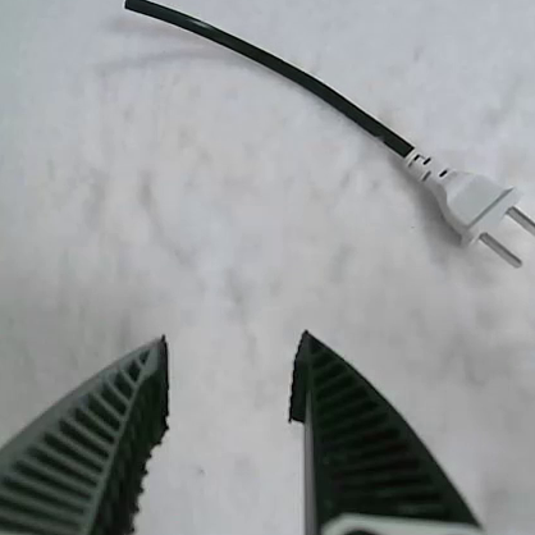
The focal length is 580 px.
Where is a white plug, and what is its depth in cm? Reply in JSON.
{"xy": [472, 201], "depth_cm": 19.4}
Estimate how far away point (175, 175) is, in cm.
22.4
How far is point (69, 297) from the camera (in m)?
0.215
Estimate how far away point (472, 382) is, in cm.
18.7
